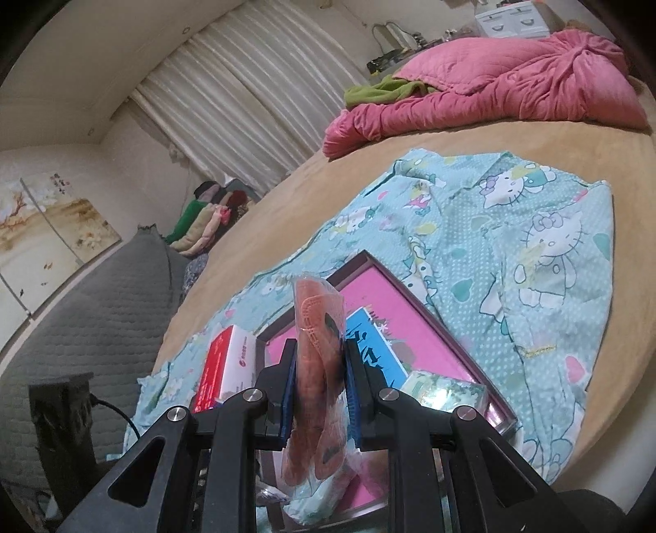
Compared to the point at x=434, y=95, how much farther from the lens is the point at x=184, y=106? No need to be exact. Reply in plain English. -> The point at x=184, y=106 sits 145 centimeters further back.
Distance, the point at x=434, y=95 to the point at x=195, y=178? No need to be exact. Reply in plain English. -> I get 267 centimeters.
Estimate how far the point at x=409, y=380 lies from the point at x=518, y=206 in the physical scene. No need to be exact. Reply in plain English. -> The distance is about 25 centimeters.
Measure how far the point at x=445, y=237 and the point at x=215, y=199 are from each other. No need to be exact. Reply in plain English. -> I'd say 235 centimeters.
Distance of the point at x=409, y=380 from the lens? No need to be exact. Reply in plain English. -> 19 centimeters or so.
Estimate the distance between the camera and the point at x=215, y=199. No need to be exact. Reply in plain English. -> 219 centimeters, roughly.
How much extra distance from the camera does the point at x=195, y=178 have compared with the point at x=445, y=237? No need to be exact. Reply in plain English. -> The point at x=195, y=178 is farther by 215 centimeters.
